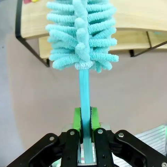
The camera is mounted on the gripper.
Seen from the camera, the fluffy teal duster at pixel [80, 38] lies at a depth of 10.0 cm.
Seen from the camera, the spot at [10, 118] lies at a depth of 122.4 cm.
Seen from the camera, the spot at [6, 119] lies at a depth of 121.3 cm.
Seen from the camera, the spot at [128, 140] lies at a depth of 9.2 cm.
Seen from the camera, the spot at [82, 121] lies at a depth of 12.8 cm.
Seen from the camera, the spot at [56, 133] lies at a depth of 53.5 cm.
